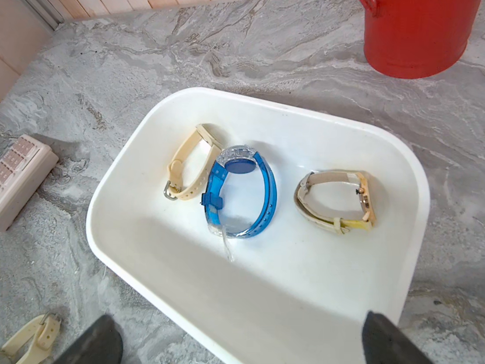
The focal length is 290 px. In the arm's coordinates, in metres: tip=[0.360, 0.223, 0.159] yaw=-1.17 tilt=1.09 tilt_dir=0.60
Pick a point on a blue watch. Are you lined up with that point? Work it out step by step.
Blue watch: pixel (238, 160)
Going straight down, the gripper lands at: (313, 355)
Gap right in the picture ≈ -0.046 m
Gap up in the picture ≈ 0.143 m
Picture right, in the arm's axes = (cos(yaw), sin(yaw)) = (cos(-1.17), sin(-1.17)) = (0.390, -0.921)
Picture up, in the arm's axes = (-sin(yaw), cos(yaw)) = (0.921, 0.390)
Move = gap right × picture right + gap up × picture up = -0.046 × (0.390, -0.921) + 0.143 × (0.921, 0.390) = (0.114, 0.098) m
Target = tip + move = (0.360, 0.223) + (0.114, 0.098) = (0.474, 0.321) m
Distance to move = √(0.114² + 0.098²) = 0.150 m
Lined up (within 0.02 m)? 0.150 ≥ 0.02, so no
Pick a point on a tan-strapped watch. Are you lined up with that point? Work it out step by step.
Tan-strapped watch: pixel (174, 191)
Going straight down, the gripper lands at: (313, 355)
Gap right in the picture ≈ -0.125 m
Gap up in the picture ≈ 0.138 m
Picture right, in the arm's axes = (cos(yaw), sin(yaw)) = (cos(-1.17), sin(-1.17)) = (0.390, -0.921)
Picture up, in the arm's axes = (-sin(yaw), cos(yaw)) = (0.921, 0.390)
Move = gap right × picture right + gap up × picture up = -0.125 × (0.390, -0.921) + 0.138 × (0.921, 0.390) = (0.078, 0.169) m
Target = tip + move = (0.360, 0.223) + (0.078, 0.169) = (0.438, 0.392) m
Distance to move = √(0.078² + 0.169²) = 0.186 m
Lined up (within 0.02 m)? 0.186 ≥ 0.02, so no
